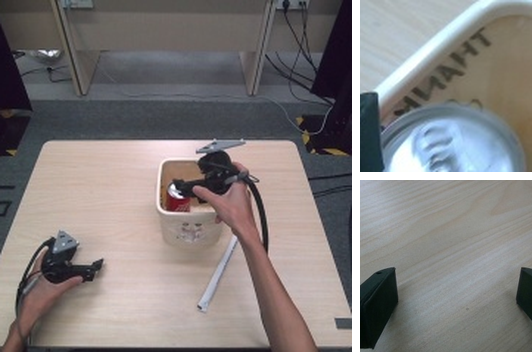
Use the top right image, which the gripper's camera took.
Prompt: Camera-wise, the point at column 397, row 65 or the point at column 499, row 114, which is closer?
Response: the point at column 499, row 114

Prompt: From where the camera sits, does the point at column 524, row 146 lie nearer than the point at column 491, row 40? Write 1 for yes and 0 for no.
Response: 0

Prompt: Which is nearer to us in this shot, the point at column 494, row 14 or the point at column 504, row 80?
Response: the point at column 494, row 14

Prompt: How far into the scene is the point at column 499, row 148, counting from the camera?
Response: 12.3 centimeters

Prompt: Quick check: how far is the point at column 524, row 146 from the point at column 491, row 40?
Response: 10.1 centimeters

